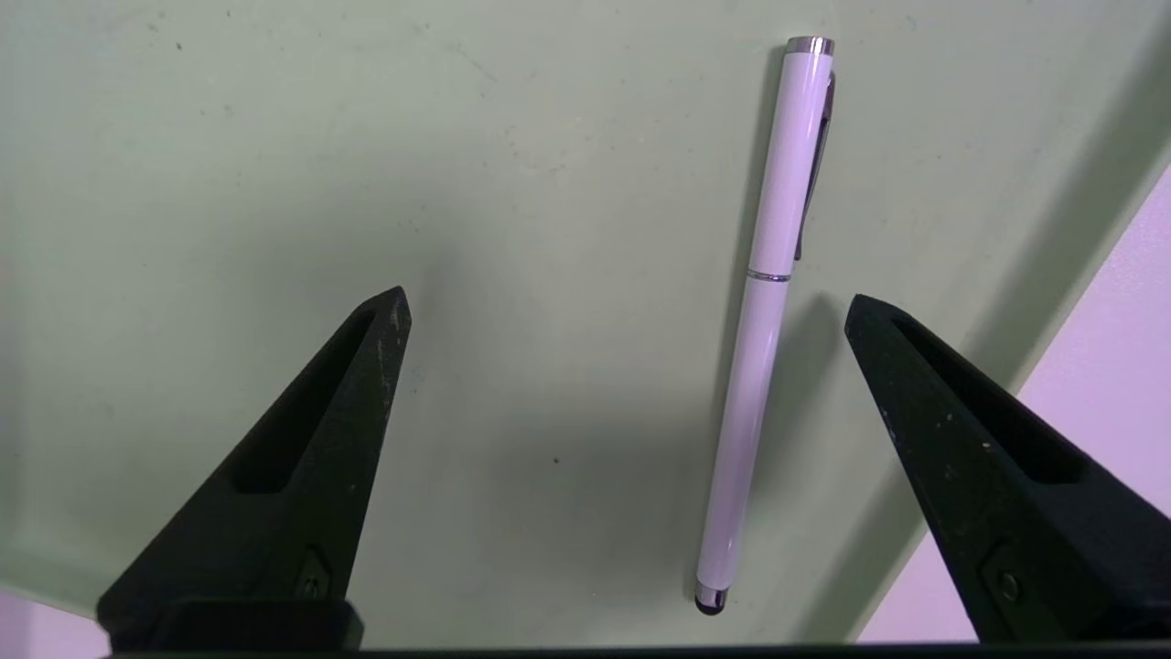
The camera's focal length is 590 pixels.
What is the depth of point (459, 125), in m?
0.127
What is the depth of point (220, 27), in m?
0.125
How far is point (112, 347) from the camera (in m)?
0.150
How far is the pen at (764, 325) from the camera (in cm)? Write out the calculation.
Real size ≈ 13.5 cm
Endpoints: (715, 613), (815, 37)
Apparent size = √((815 - 715)² + (613 - 37)²) = 585 px
Depth = focal length × real size / apparent size = 590 × 13.5 / 585 = 13.6 cm
